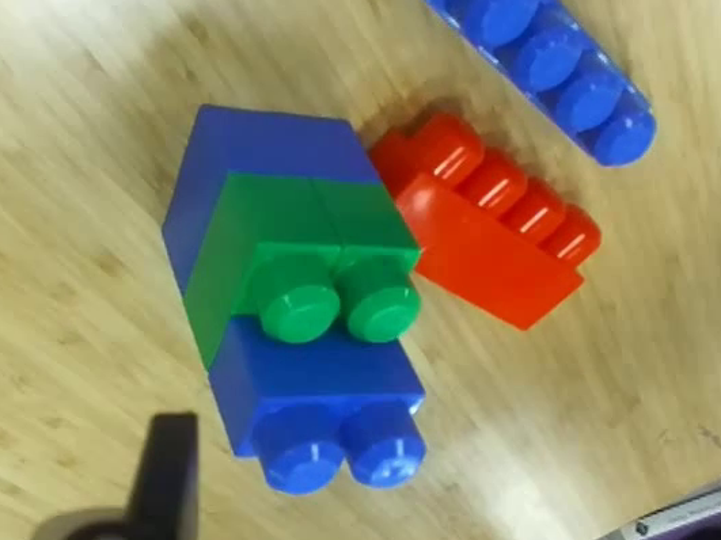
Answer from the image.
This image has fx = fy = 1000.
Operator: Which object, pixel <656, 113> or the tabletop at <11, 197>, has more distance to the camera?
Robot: pixel <656, 113>
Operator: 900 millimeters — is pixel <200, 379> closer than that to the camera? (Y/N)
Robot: Y
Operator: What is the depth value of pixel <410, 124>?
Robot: approximately 410 millimeters
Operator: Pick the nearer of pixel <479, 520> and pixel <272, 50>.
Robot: pixel <272, 50>
